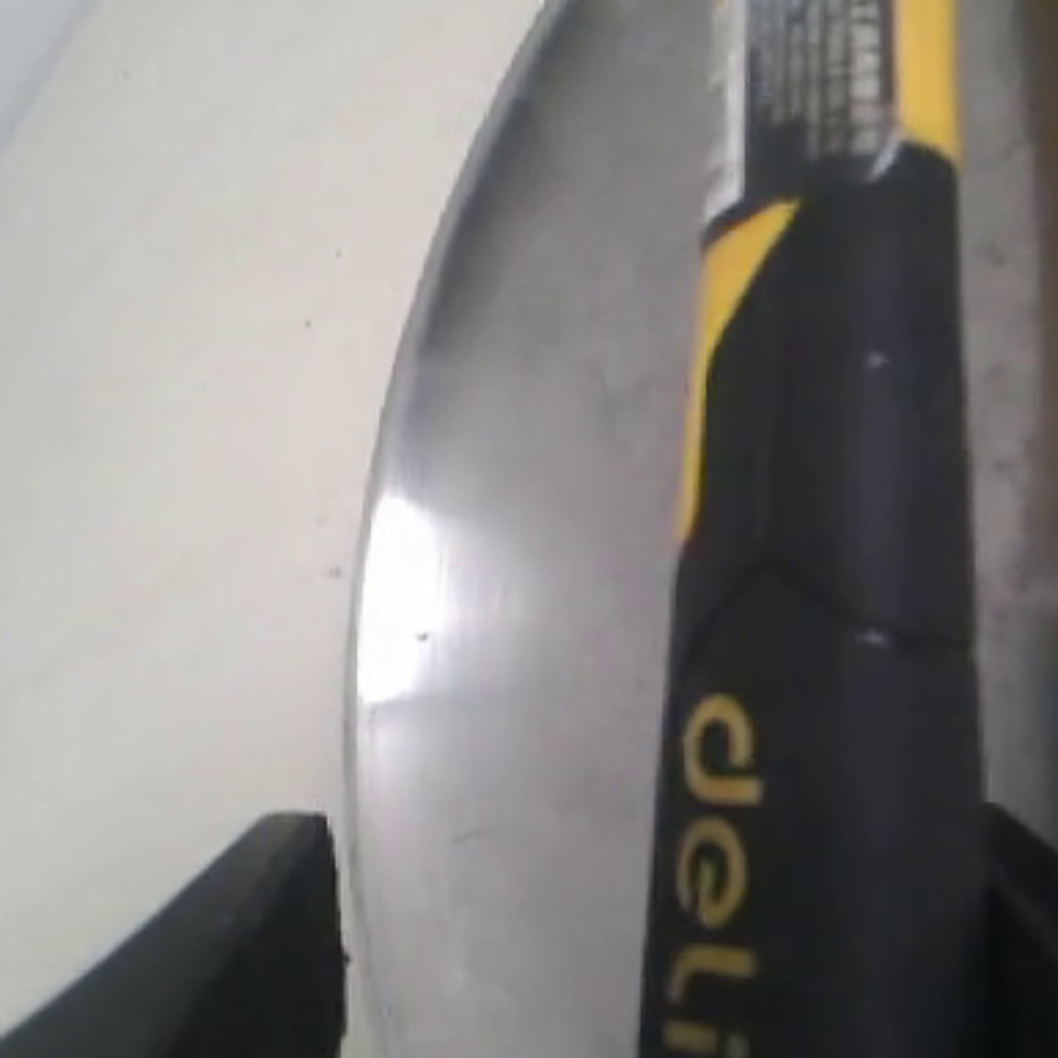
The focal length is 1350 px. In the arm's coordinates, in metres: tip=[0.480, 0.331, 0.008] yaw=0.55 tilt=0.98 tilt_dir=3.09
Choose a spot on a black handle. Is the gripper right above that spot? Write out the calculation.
Black handle: pixel (825, 748)
Spot straight below the gripper: (845, 889)
Error right in the picture ≈ 0.031 m
Error up in the picture ≈ 0.015 m
Picture right, in the arm's axes = (cos(yaw), sin(yaw)) = (cos(0.55), sin(0.55)) = (0.853, 0.523)
Picture up, in the arm's axes = (-sin(yaw), cos(yaw)) = (-0.523, 0.853)
Move = error right × picture right + error up × picture up = 0.031 × (0.853, 0.523) + 0.015 × (-0.523, 0.853) = (0.019, 0.029) m
New position = tip + move = (0.480, 0.331) + (0.019, 0.029) = (0.499, 0.360) m
Distance to move = √(0.019² + 0.029²) = 0.035 m
Lined up (within 0.02 m)? 0.035 ≥ 0.02, so no
